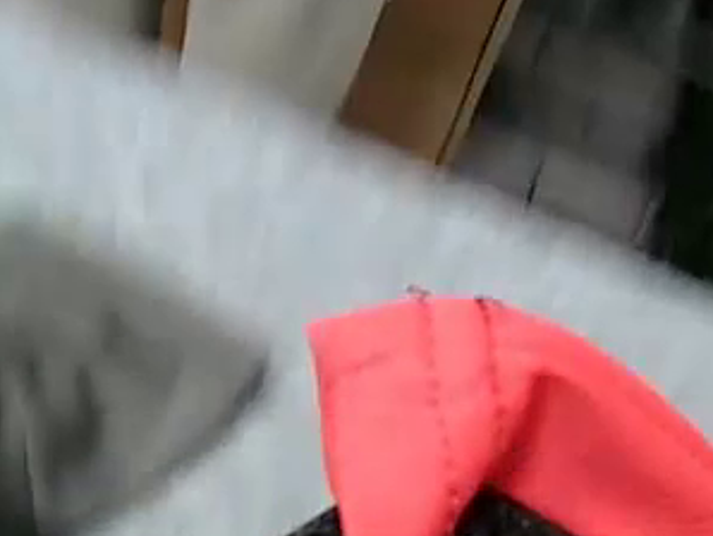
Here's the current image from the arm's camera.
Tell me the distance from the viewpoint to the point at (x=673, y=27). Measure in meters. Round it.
About 1.41 m.

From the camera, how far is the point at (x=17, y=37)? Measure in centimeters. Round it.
Estimated at 54 cm.

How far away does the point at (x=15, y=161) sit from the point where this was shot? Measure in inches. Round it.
20 in or so.

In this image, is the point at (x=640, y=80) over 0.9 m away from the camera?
yes

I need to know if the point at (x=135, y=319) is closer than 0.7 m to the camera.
yes

